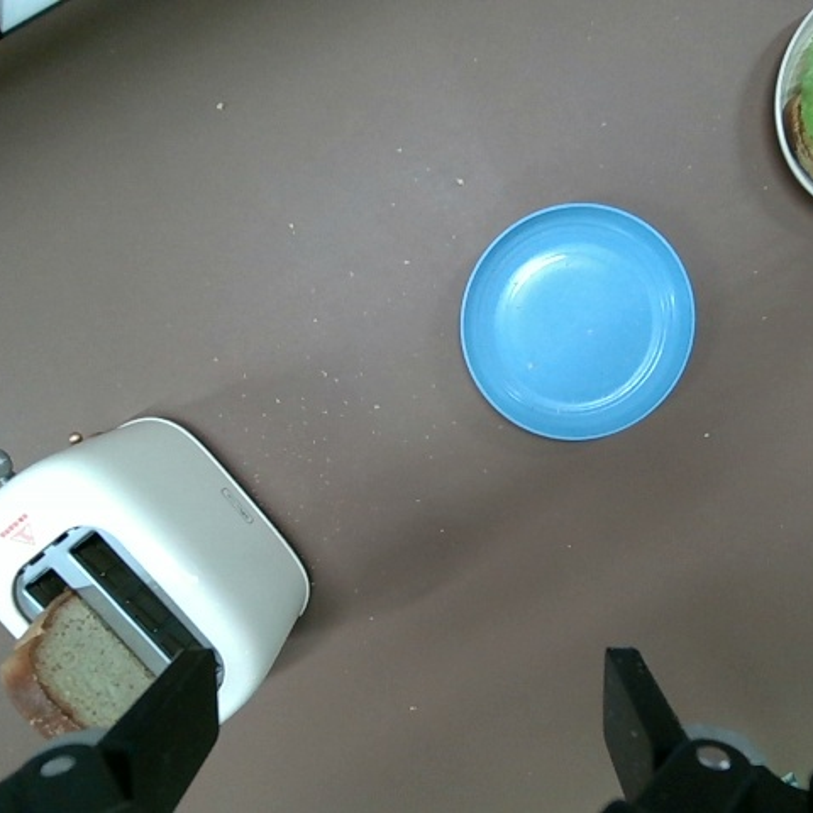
- can u tell if the toaster located at (161, 524) is left or right of gripper
Don't guess: give "NOT_FOUND" if it isn't shown.
- My answer: left.
